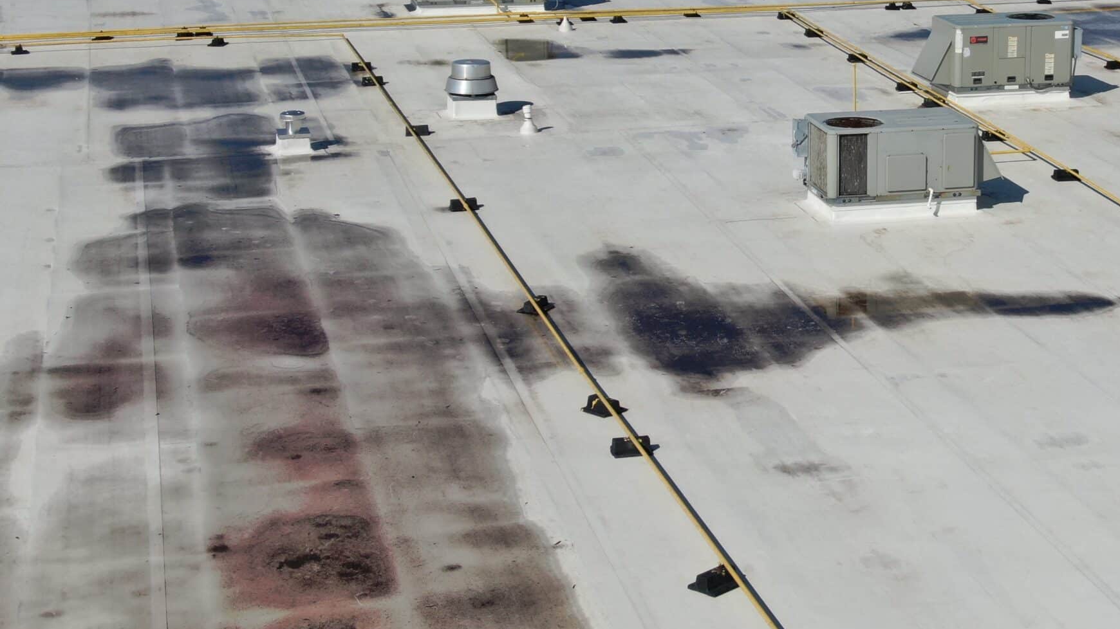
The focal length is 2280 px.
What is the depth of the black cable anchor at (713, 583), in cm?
1598.8
